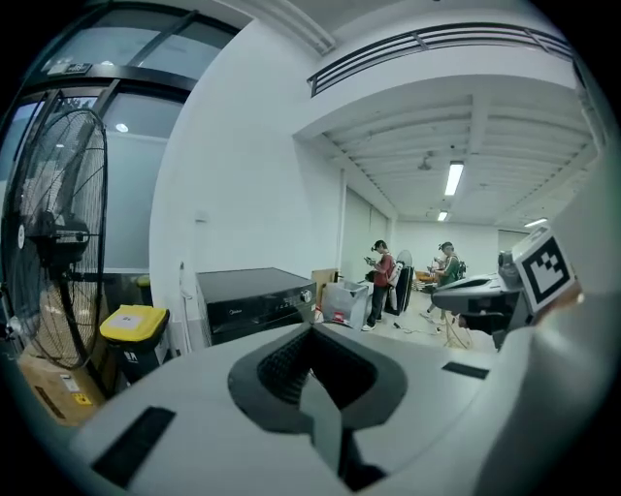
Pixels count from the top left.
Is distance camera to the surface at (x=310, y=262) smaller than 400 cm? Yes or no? Yes.
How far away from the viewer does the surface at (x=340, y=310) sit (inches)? 73.8 in.
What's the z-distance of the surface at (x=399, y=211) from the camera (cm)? 471.7 cm.
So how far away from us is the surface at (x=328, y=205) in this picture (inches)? 83.9 in.
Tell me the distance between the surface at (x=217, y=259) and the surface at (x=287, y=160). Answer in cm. 128.2 cm.
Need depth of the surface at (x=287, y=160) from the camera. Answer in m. 1.515 m.
